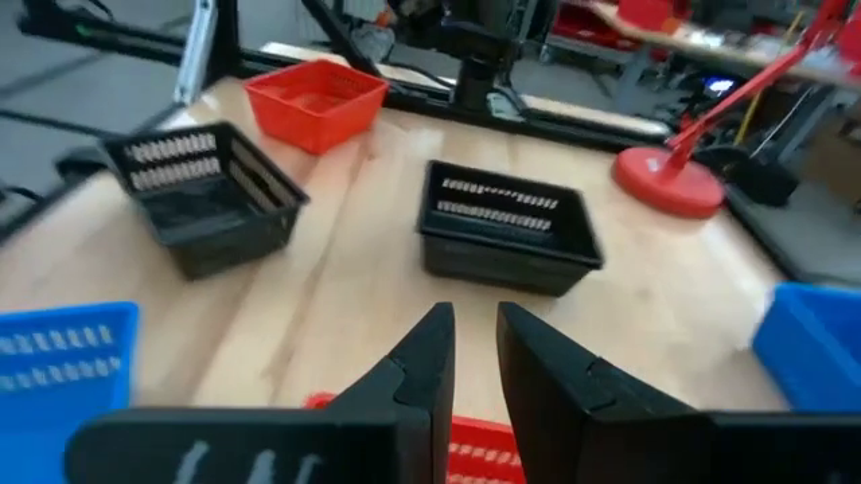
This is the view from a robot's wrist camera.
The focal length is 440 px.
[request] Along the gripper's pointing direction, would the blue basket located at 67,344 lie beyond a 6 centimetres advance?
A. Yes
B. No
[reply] A.
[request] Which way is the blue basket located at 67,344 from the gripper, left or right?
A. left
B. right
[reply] A.
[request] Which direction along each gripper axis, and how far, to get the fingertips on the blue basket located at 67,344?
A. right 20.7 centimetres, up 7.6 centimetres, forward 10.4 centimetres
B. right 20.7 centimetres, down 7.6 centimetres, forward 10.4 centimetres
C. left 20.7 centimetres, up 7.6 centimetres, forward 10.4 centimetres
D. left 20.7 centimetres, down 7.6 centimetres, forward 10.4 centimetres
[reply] D.
